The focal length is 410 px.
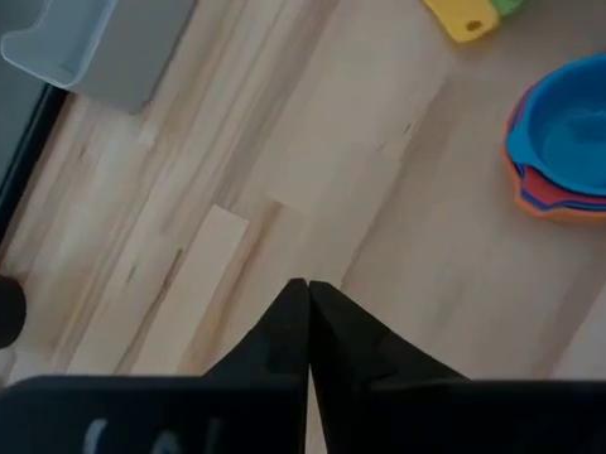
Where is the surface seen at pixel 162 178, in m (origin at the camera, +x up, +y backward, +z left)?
(0.047, -0.383, 0.136)

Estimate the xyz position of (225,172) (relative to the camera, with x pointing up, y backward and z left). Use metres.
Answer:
(0.048, -0.358, 0.069)

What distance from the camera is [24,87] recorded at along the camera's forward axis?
1.511ft

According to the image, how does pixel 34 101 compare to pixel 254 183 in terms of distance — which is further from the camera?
pixel 34 101

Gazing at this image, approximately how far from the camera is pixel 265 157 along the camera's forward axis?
0.346m

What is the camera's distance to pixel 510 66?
0.289m

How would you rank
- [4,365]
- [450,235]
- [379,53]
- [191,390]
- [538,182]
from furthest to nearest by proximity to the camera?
[4,365], [379,53], [450,235], [538,182], [191,390]

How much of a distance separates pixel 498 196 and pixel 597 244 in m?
0.061

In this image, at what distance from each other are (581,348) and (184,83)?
37.7cm

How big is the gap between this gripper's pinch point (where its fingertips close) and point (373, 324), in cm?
3.5

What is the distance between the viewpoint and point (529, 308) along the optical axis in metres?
0.264

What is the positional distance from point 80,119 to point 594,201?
466 mm

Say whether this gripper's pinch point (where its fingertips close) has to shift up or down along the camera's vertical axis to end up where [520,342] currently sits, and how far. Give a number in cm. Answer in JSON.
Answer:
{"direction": "down", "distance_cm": 5.2}

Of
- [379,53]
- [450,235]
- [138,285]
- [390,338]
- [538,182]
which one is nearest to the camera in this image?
[390,338]

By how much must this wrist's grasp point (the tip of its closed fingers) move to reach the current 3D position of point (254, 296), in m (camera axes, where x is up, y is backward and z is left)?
(-0.037, -0.221, 0.042)

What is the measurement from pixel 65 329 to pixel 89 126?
0.719ft

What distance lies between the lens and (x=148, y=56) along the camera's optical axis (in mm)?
378

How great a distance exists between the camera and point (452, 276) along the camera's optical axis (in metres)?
0.282

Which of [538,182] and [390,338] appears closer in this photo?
[390,338]

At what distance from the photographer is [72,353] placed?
15.49 inches

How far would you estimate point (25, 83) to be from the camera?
1.516ft

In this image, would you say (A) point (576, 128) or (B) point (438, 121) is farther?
(B) point (438, 121)

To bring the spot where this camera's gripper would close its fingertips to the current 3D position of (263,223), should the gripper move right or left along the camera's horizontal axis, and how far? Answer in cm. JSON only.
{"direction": "left", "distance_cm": 3.5}

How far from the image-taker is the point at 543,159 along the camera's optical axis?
0.227 m

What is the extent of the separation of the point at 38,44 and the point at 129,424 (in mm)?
498

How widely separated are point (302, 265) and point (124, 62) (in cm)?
24.5

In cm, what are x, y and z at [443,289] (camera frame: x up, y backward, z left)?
(-4.2, -28.3, -9.4)
